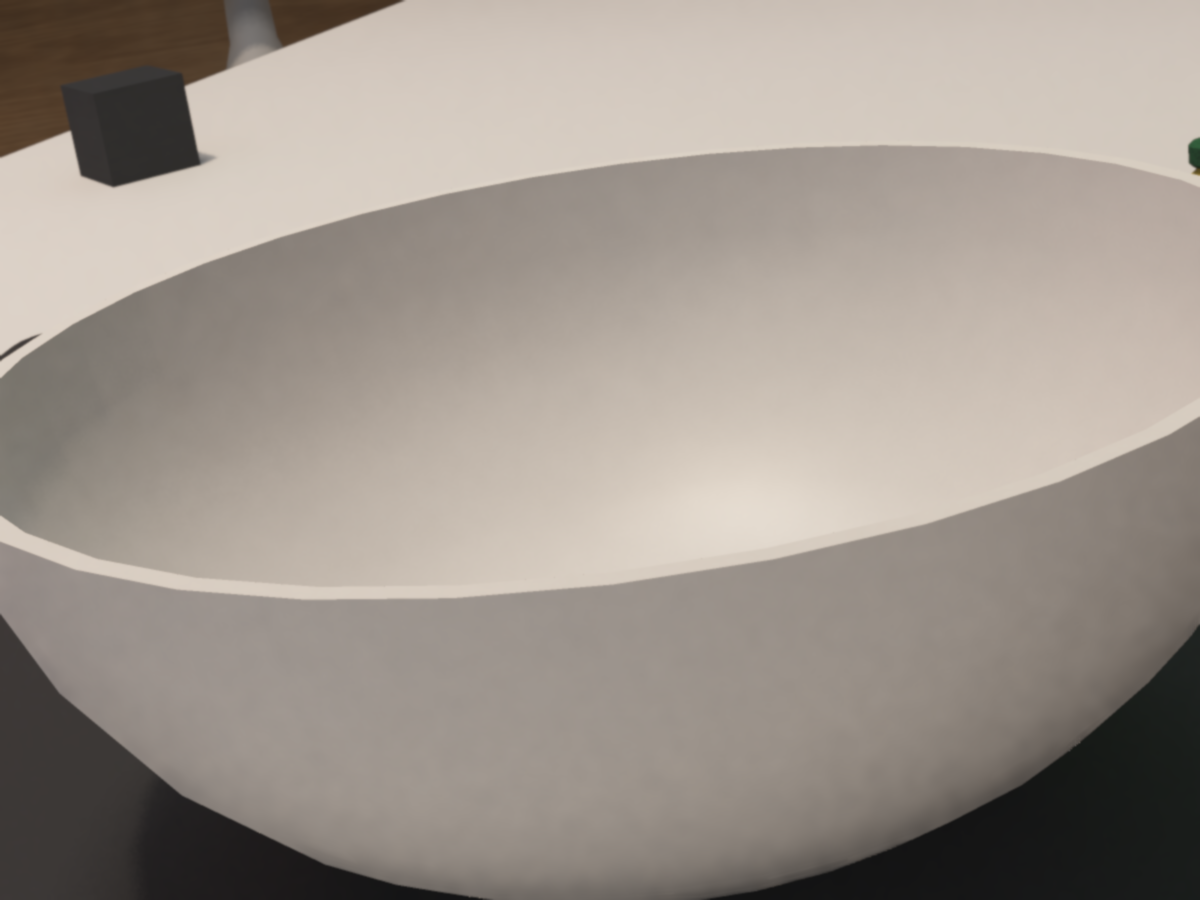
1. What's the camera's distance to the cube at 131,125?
Maybe 0.757 m.
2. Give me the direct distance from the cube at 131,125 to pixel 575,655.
About 0.572 m.
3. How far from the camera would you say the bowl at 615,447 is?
Somewhere near 0.384 m.
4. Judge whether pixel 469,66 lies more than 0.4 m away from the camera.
yes
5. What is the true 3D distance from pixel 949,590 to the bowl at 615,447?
roughly 0.163 m
